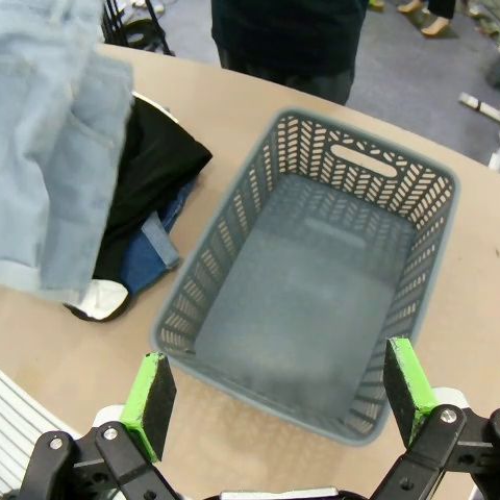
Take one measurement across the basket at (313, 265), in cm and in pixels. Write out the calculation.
Actual span ≈ 21.9 cm
Edges: (209, 226), (422, 316)
Span in pixels = √((422 − 209)² + (316 − 226)²) = 231 px
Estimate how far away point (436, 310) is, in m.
0.461
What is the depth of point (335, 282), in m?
0.465
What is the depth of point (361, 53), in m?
1.851
